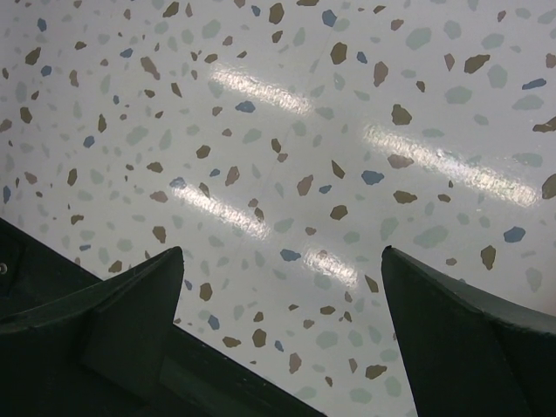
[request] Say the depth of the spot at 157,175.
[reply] Somewhere near 35.7 centimetres.
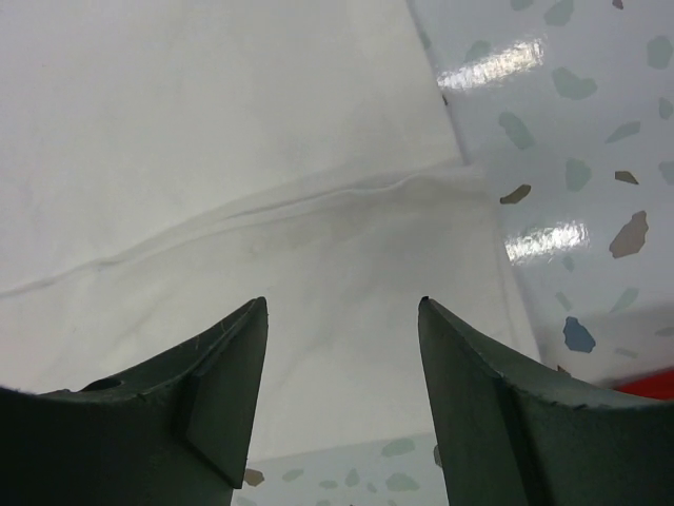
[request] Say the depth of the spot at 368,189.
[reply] Somewhere near 19.8 centimetres.
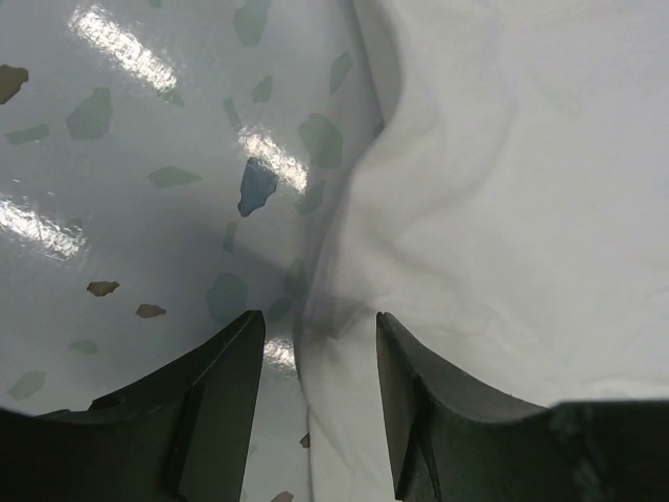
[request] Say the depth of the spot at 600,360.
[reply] Somewhere near 23.2 centimetres.
